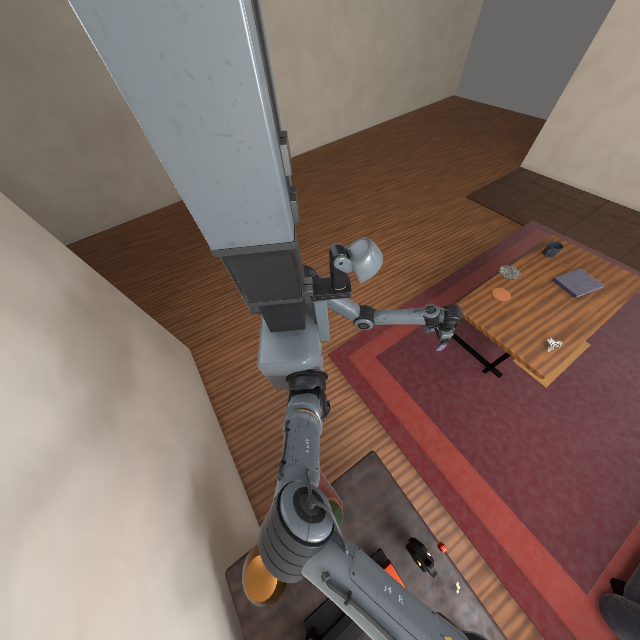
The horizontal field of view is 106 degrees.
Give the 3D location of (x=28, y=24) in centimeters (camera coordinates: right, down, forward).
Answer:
(-274.3, -278.1, 225.9)

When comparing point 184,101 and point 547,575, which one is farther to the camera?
point 547,575

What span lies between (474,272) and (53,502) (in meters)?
3.20

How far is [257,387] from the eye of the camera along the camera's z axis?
83.08 inches

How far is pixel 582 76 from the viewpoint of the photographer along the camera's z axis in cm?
277.5

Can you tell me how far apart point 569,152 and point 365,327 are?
433.3 centimetres

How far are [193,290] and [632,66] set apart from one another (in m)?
5.25

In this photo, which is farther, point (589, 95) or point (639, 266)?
point (589, 95)

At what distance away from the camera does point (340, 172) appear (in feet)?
13.16

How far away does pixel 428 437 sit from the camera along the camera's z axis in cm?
176.6

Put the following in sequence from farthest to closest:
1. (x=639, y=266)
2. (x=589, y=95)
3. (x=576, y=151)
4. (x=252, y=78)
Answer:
(x=576, y=151), (x=589, y=95), (x=639, y=266), (x=252, y=78)

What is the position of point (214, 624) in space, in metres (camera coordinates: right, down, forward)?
(-0.365, 1.054, 0.831)

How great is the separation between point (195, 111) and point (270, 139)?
3.29 inches

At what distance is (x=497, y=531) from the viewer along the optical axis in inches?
57.65

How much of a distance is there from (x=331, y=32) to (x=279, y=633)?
5.96 m

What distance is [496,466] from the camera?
1.64 metres

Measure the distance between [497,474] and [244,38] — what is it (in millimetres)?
2285

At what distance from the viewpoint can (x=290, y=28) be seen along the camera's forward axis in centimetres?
326.9

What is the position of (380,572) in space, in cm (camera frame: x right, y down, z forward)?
(8.6, 36.0, 34.2)

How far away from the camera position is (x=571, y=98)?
115.06 inches

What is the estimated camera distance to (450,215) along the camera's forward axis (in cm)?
318.7

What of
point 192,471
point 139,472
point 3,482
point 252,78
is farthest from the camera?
point 192,471

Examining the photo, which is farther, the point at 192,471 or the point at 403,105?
the point at 403,105
